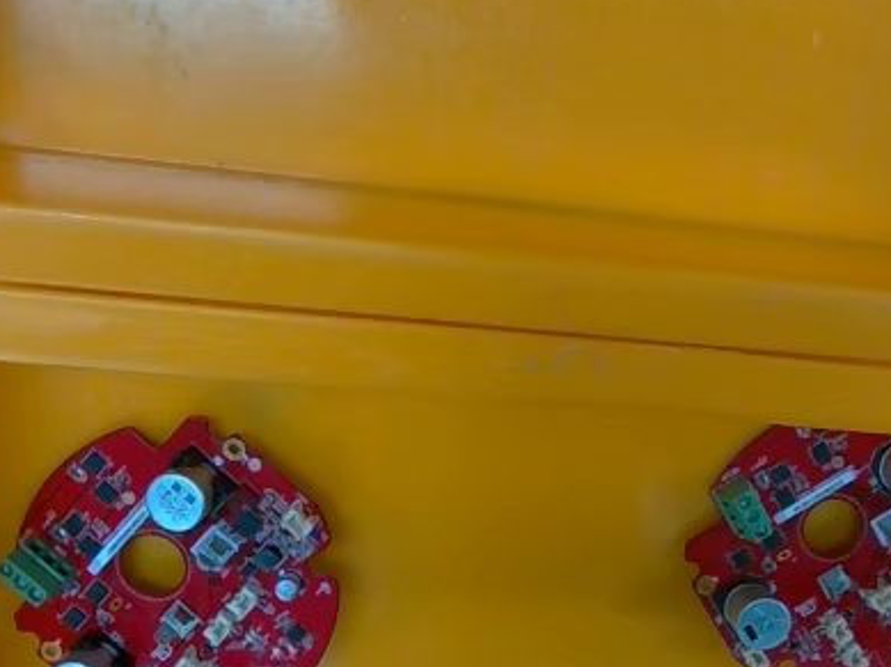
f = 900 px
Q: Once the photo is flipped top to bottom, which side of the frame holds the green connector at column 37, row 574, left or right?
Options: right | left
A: left
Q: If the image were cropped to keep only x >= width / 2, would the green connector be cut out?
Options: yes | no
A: yes
